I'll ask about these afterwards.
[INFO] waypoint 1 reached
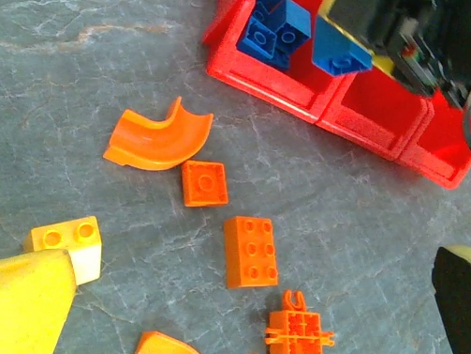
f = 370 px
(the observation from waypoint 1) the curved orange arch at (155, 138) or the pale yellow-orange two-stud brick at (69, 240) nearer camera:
the pale yellow-orange two-stud brick
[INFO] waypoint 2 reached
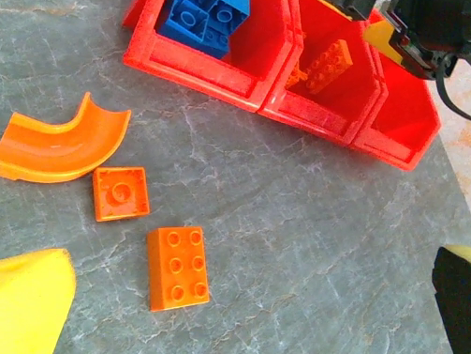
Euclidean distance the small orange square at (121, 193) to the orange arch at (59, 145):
4.8 cm
